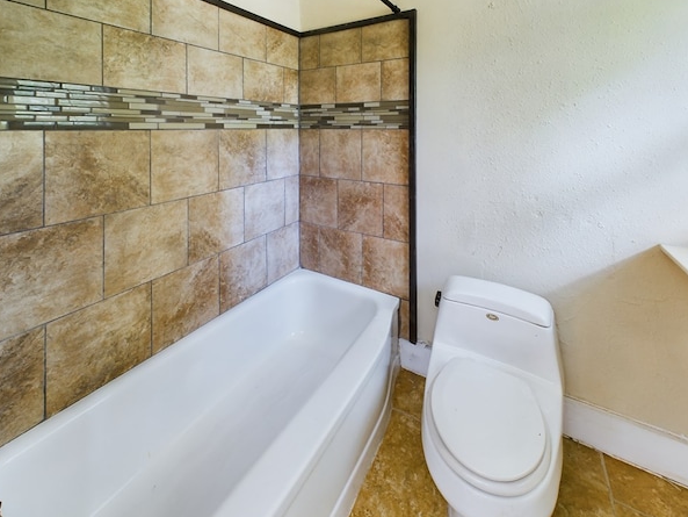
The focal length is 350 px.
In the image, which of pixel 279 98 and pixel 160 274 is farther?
pixel 279 98

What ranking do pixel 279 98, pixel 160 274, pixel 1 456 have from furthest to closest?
pixel 279 98, pixel 160 274, pixel 1 456

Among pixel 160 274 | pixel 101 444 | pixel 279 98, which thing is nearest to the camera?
pixel 101 444

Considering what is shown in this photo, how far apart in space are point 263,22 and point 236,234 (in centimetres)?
108

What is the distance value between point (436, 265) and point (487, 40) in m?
1.03

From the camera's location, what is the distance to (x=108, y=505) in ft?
3.95

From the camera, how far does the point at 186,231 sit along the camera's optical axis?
1.55 meters

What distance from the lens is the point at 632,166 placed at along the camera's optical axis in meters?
1.30

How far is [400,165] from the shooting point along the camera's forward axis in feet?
5.93

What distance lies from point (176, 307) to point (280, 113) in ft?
3.86

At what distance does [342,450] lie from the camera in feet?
4.01

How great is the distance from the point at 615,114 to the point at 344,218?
131cm

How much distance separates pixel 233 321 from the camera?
1761mm

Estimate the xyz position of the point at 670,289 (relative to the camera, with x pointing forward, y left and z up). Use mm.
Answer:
(1310, -1262, -121)

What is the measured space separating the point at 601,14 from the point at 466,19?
508 mm

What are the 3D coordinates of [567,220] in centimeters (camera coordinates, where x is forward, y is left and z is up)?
(145, -95, 16)

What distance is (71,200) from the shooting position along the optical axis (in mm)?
1169

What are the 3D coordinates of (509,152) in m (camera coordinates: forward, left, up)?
(1.53, -0.73, 0.46)

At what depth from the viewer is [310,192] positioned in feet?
7.10

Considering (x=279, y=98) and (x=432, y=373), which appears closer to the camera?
(x=432, y=373)

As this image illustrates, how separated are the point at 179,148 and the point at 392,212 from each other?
1.05 m

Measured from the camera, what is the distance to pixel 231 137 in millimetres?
1716

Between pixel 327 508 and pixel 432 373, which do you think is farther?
pixel 432 373
